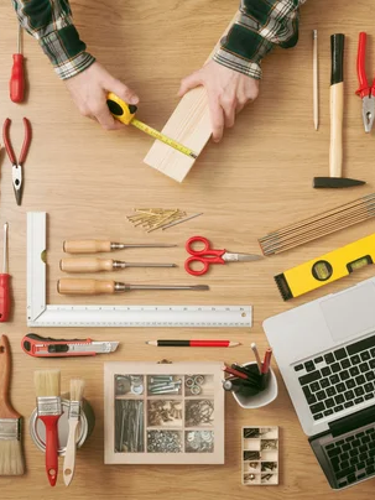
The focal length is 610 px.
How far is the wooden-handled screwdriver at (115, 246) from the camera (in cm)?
140.1
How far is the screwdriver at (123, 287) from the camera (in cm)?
139.6
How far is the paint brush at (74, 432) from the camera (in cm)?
127.2
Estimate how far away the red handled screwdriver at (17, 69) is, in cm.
141.1
